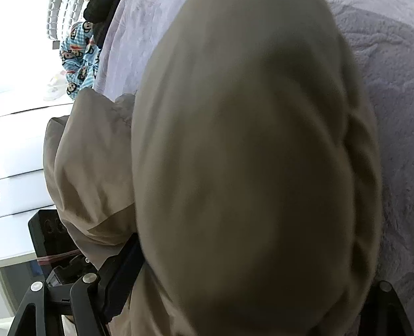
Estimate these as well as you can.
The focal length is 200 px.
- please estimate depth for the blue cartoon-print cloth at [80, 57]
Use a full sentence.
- From where the picture was taken, the blue cartoon-print cloth at [80, 57] is about 67.3 cm away.
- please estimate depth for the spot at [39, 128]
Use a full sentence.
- From where the picture was taken, the spot at [39, 128] is about 168.1 cm away.
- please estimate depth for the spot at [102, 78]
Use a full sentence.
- From where the picture was taken, the spot at [102, 78] is about 46.8 cm away.
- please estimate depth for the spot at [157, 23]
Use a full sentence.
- From where the picture was taken, the spot at [157, 23] is about 19.2 cm away.
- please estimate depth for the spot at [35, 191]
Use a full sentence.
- From where the picture was taken, the spot at [35, 191] is about 154.2 cm away.
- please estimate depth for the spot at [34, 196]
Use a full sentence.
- From where the picture was taken, the spot at [34, 196] is about 152.6 cm away.
